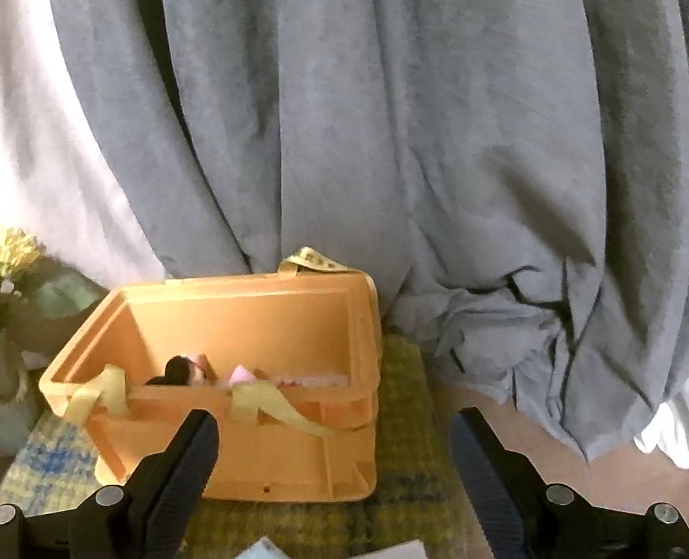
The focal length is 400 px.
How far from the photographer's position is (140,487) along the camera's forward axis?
7.0 cm

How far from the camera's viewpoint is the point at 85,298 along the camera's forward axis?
0.399 metres

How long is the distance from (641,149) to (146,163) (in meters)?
0.430

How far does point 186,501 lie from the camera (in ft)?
0.255

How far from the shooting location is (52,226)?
38.3 cm

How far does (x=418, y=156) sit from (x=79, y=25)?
0.392 meters

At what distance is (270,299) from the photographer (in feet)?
1.375

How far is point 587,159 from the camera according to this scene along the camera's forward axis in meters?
0.275

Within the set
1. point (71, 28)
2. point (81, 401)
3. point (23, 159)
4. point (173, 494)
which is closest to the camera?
point (173, 494)

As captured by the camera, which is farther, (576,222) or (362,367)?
(576,222)

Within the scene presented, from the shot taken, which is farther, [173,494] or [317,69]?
[317,69]

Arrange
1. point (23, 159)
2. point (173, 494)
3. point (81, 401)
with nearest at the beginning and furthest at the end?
point (173, 494), point (81, 401), point (23, 159)

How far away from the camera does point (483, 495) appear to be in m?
0.081

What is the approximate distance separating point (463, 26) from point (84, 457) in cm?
57.4

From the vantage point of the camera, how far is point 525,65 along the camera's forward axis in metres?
0.259

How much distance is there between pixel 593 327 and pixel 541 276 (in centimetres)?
8.5

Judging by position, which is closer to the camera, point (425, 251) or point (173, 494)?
point (173, 494)

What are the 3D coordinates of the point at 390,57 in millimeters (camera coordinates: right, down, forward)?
(44, -210, 333)

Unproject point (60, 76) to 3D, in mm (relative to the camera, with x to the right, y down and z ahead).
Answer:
(-339, -255, 349)

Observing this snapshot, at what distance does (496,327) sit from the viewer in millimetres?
428

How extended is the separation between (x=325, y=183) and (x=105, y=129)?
23.2 centimetres

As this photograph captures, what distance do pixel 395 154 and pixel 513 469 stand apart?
1.197 ft

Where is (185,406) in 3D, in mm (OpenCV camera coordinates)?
(-114, 90, 260)
